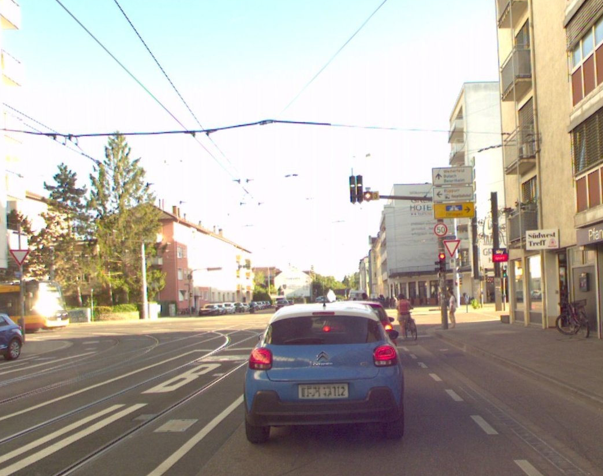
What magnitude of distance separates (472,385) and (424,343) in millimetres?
8738

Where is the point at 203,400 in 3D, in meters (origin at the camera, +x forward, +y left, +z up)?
(8.78, 1.46, -2.50)

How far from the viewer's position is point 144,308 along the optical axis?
62398 mm

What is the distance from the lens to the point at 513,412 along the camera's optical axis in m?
6.83

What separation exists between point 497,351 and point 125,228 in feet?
194

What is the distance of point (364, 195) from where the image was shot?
23.2 meters

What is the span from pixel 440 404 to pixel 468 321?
855 inches

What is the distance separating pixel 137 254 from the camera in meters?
73.2

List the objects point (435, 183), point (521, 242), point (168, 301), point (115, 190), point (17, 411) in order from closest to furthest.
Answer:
1. point (17, 411)
2. point (521, 242)
3. point (435, 183)
4. point (115, 190)
5. point (168, 301)

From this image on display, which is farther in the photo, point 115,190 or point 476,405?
point 115,190

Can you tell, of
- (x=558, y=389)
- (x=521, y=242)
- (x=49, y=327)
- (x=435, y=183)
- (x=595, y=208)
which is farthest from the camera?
(x=49, y=327)

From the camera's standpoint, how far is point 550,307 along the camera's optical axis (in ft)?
58.1

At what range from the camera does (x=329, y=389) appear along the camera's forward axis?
18.2ft

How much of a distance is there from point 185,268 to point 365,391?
7275 centimetres

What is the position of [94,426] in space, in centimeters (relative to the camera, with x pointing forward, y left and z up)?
(717, 250, -233)

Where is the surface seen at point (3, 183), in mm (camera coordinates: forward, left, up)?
(26486, 12549, 2158)

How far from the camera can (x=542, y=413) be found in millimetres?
6568

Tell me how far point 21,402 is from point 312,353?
237 inches

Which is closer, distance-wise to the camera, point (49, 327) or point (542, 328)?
point (542, 328)

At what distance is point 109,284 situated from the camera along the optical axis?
64.2 metres

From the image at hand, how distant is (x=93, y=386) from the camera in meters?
10.8

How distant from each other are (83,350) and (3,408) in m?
12.3

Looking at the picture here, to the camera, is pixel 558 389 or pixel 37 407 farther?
pixel 37 407
